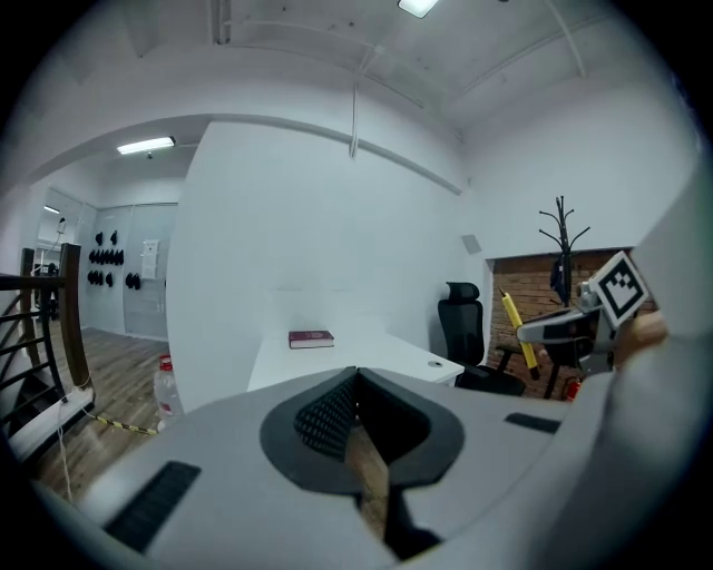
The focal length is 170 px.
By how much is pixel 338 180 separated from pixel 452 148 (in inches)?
66.06

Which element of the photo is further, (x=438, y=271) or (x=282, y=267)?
(x=438, y=271)

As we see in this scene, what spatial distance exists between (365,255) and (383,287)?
0.257m

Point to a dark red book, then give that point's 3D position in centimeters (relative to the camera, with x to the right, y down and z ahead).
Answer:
[311,338], at (-22.9, 28.0, 82.6)

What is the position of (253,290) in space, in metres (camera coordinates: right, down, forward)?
(-0.559, 0.029, 0.834)

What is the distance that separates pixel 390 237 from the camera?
1190mm

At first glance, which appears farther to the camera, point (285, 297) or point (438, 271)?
point (438, 271)

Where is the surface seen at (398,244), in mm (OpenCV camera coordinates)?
(314, -302, 1218)

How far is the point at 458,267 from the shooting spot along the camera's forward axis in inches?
60.26

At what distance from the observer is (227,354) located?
76.4 centimetres

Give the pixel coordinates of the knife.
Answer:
(517, 332)

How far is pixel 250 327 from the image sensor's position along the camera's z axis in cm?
82.2

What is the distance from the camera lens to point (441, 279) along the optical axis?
4.658ft

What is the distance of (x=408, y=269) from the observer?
1.254 m

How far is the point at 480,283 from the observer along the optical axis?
148.7cm

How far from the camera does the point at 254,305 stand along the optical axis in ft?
2.743

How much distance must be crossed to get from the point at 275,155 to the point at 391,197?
87.1cm

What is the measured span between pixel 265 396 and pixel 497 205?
2154mm
